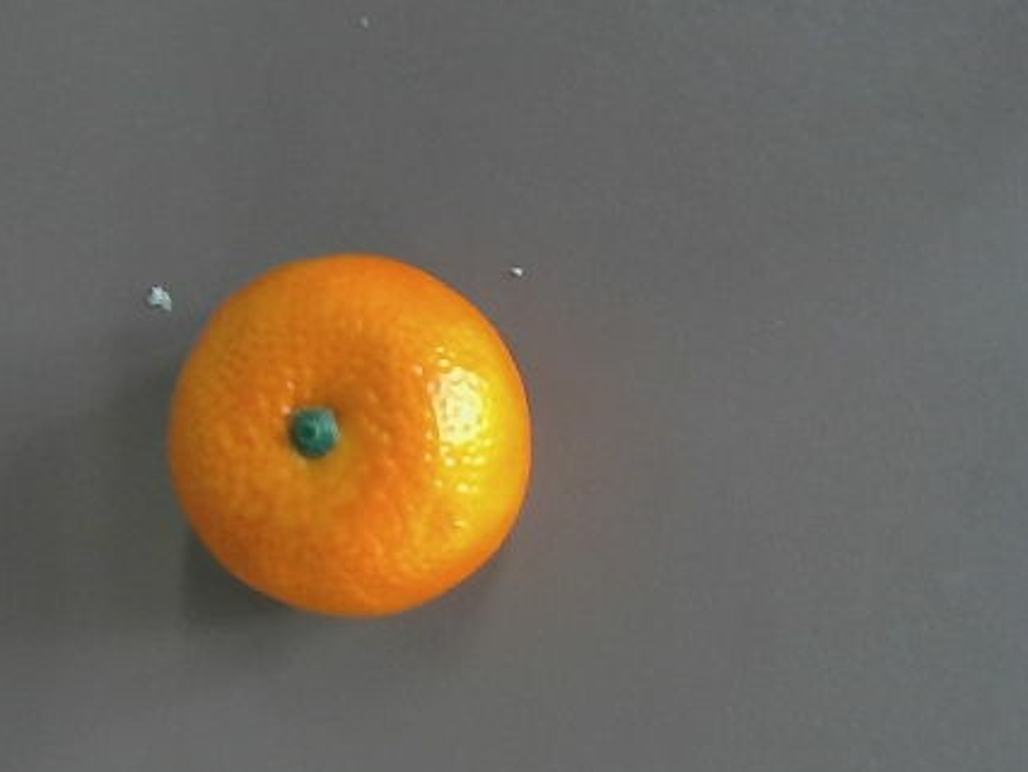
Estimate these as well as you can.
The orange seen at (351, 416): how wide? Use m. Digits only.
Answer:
0.068
